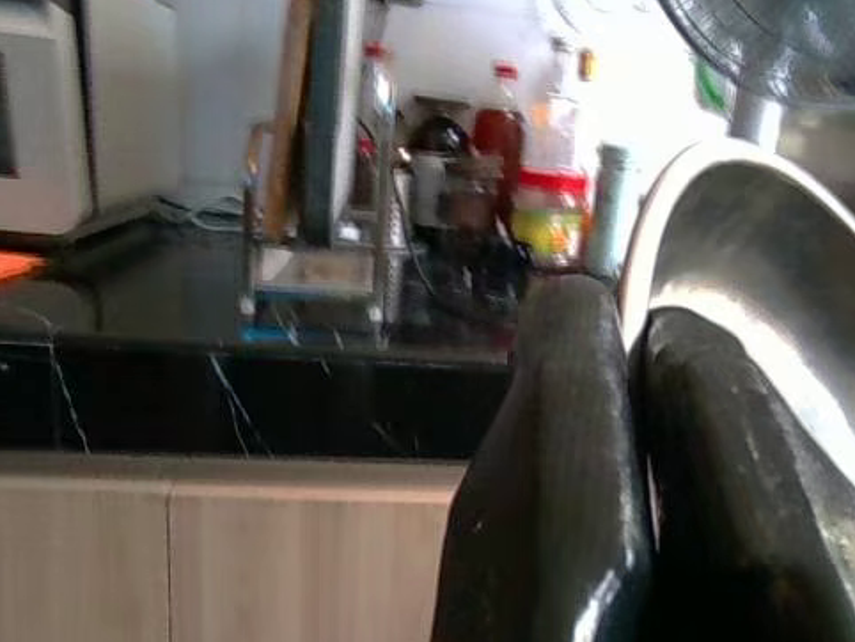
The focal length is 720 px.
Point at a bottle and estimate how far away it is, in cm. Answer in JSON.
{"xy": [501, 130], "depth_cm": 94.2}
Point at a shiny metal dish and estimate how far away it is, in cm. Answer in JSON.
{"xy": [744, 245], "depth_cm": 18.3}
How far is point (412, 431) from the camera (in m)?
0.592
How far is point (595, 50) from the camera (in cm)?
102.4
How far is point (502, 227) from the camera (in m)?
0.925
